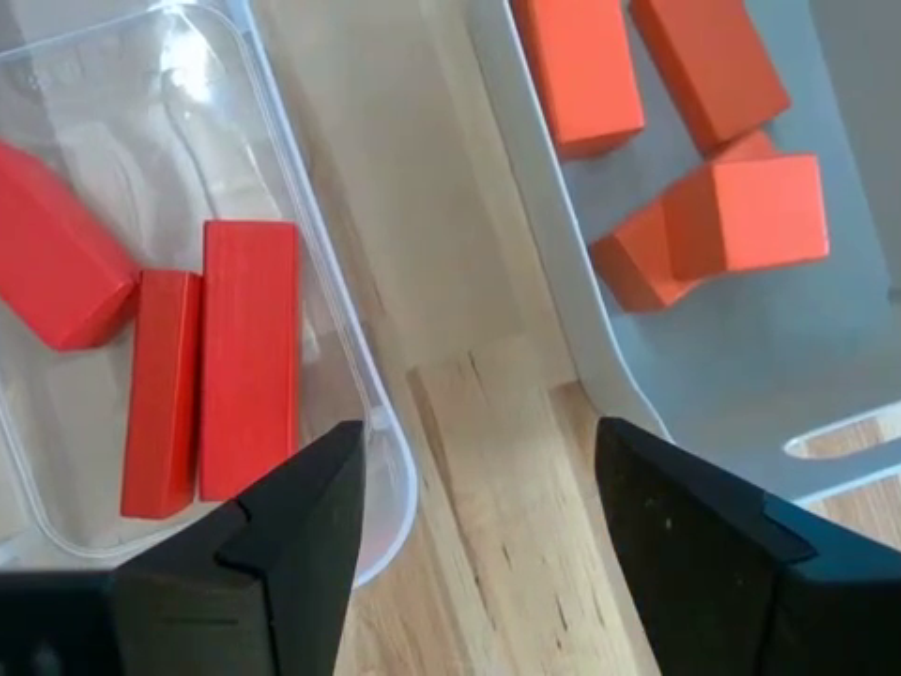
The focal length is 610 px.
Q: How far should I advance the hand so its fingertips are level with the orange block @ (x=704, y=44)? Round it.
A: 14 centimetres
Q: Left or right: which way must the jaws travel to line up with the orange block @ (x=704, y=44)?
A: right
Q: In the gripper's own frame, what's the up/down move from the current aim to the orange block @ (x=704, y=44)? Round it.
A: up 8 centimetres
